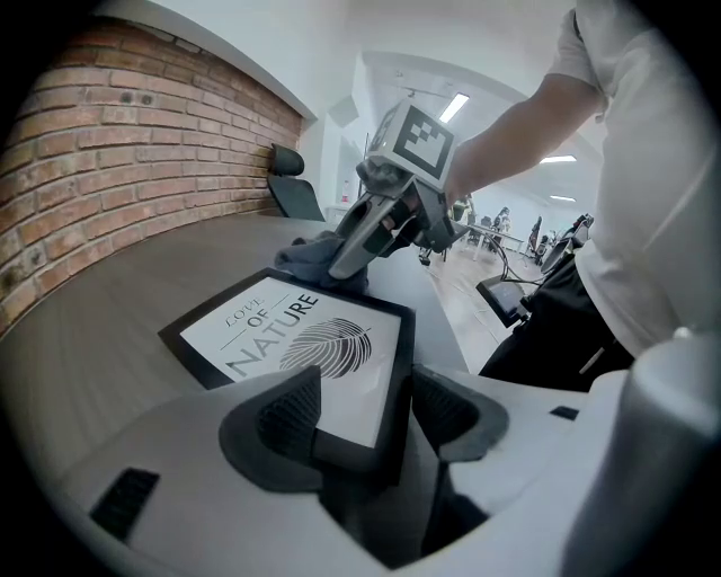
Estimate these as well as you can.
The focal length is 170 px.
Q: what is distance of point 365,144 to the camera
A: 187.6cm.
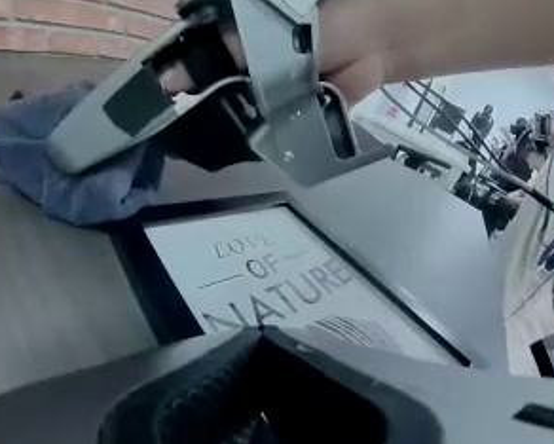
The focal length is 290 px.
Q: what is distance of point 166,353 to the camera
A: 8.7cm.
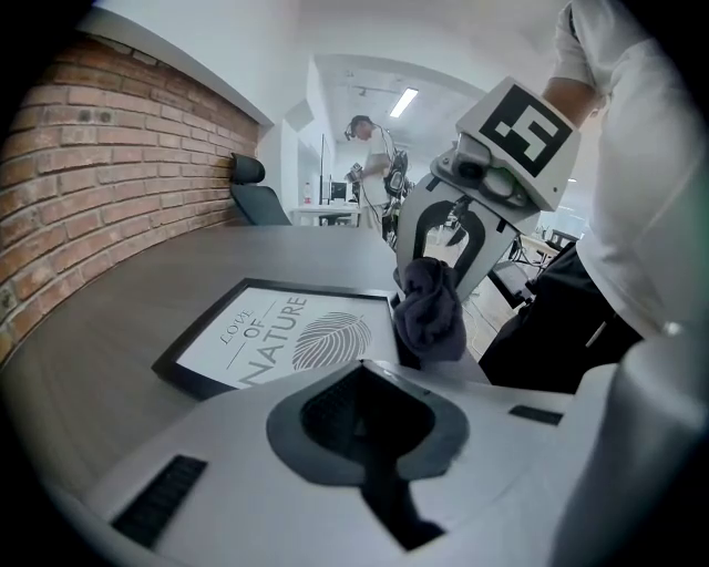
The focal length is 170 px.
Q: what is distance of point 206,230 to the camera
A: 53.3cm.
